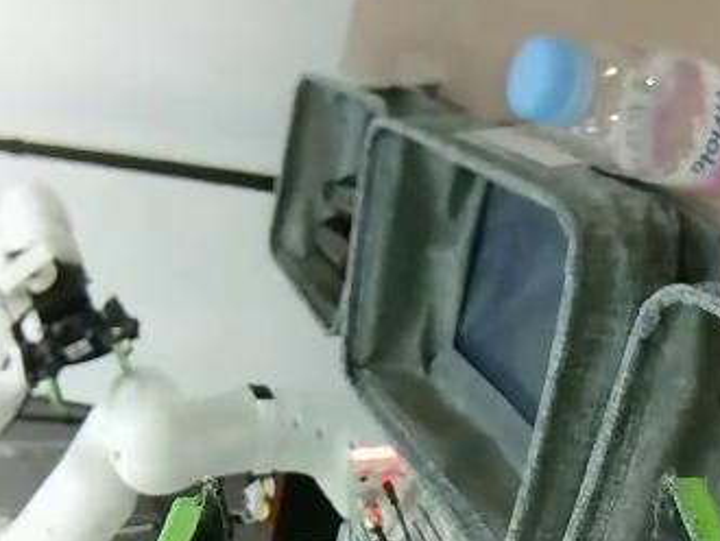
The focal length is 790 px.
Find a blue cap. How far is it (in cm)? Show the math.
Location: (555, 68)
Edges: (541, 120), (561, 38)
Span in the image = √((561 − 541)² + (120 − 38)²) = 84 px
True span ≈ 3.1 cm
Depth = focal length × true span ÷ span in the image = 790 × 3.1 ÷ 84 = 29.2 cm
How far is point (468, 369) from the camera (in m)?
0.64
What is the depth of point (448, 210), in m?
0.65
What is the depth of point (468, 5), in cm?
71.2
